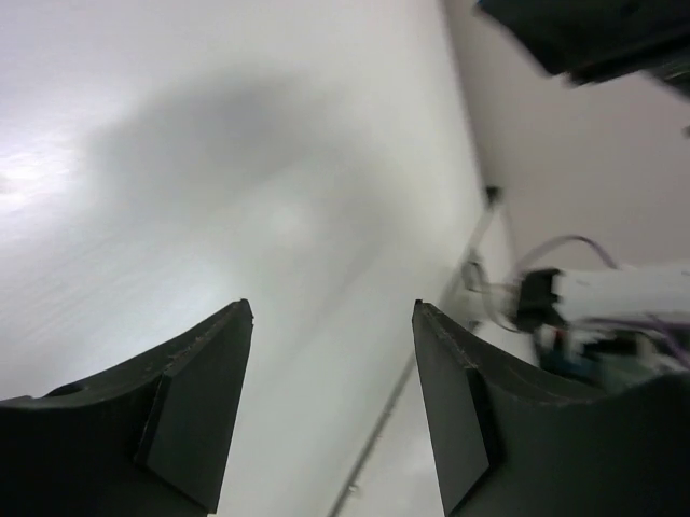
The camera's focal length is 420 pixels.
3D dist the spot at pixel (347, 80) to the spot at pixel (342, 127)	5.6 centimeters
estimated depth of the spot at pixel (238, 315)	13.7 centimeters
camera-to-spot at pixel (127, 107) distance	26.9 centimeters
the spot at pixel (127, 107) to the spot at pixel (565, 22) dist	28.5 centimeters
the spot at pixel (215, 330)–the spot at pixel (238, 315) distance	2.3 centimeters
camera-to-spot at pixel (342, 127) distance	45.2 centimeters
